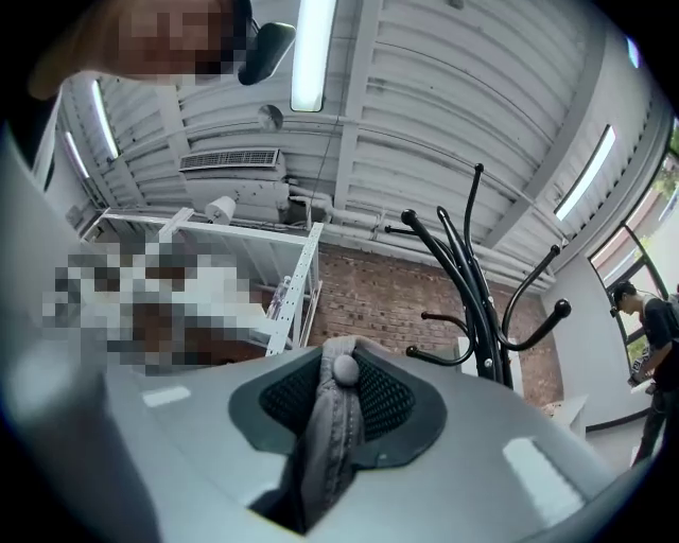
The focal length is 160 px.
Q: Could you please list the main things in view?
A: In view are a black coat rack, a white metal frame, a wall-mounted air conditioner, ceiling lights, a brick wall, windows, people and a grey fabric item held in the gripper.
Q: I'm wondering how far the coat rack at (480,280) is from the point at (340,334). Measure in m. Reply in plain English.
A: Somewhere around 1.06 meters.
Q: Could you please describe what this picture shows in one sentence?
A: A fisheye view from a gripper shows it holding a piece of grey fabric in an indoor room with a white ribbed ceiling and long bright lights, while a person in dark clothes stands near the windows on the right.
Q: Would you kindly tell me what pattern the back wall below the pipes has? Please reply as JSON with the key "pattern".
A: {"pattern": "brick"}
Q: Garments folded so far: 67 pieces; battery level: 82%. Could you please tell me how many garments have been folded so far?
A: 67 pieces
